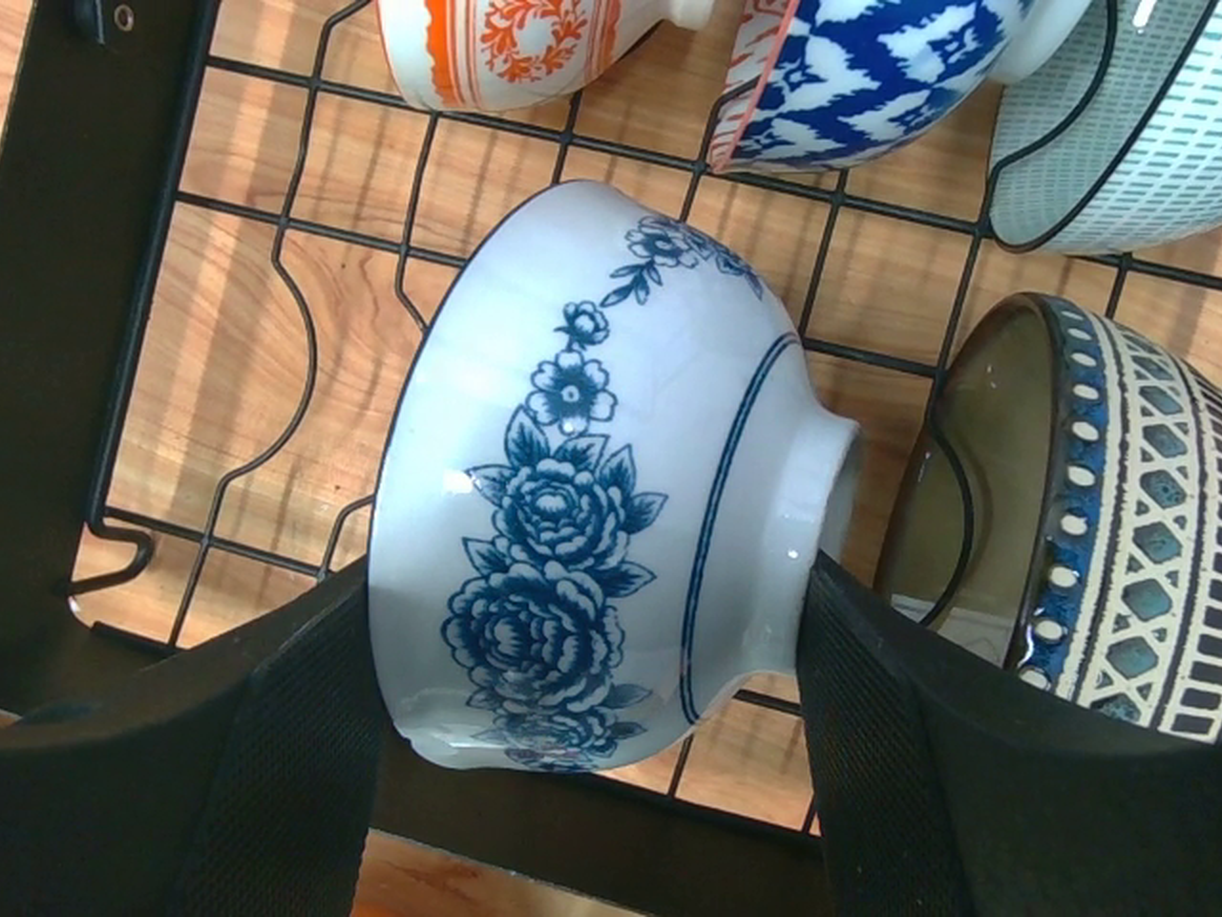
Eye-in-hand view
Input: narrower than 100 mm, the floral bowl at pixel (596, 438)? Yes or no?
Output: yes
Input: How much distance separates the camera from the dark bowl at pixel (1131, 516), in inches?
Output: 4 in
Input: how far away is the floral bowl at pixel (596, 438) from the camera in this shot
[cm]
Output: 11 cm
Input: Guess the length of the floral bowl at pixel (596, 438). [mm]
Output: 92 mm
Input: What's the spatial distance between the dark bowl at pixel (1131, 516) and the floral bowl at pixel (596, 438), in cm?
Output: 7 cm
